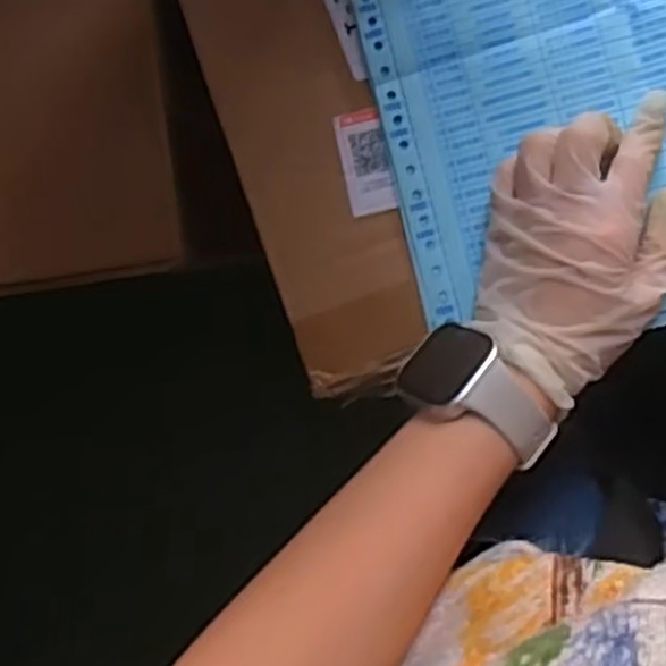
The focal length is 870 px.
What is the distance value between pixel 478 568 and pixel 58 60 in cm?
52.1

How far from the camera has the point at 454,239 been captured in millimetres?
414

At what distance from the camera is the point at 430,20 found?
15.93 inches

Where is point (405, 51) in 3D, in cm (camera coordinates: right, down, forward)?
(3.6, -13.9, 40.9)

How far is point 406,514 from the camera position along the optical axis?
339 millimetres

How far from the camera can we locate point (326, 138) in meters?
0.429

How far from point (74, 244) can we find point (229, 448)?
232 mm

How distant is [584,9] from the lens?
38.6 centimetres

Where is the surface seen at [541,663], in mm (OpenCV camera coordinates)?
(59, 89, 252)

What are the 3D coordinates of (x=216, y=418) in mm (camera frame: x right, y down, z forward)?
(-99, 70, 823)

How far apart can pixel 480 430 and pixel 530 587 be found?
0.061m

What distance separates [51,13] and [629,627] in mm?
611

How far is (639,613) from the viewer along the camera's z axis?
0.837ft

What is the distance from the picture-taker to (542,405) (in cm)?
36.8

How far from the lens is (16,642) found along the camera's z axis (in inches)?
17.99

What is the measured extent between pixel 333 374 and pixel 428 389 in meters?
0.076

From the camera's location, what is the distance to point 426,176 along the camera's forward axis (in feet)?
1.356

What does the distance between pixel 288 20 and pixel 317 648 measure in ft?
0.933
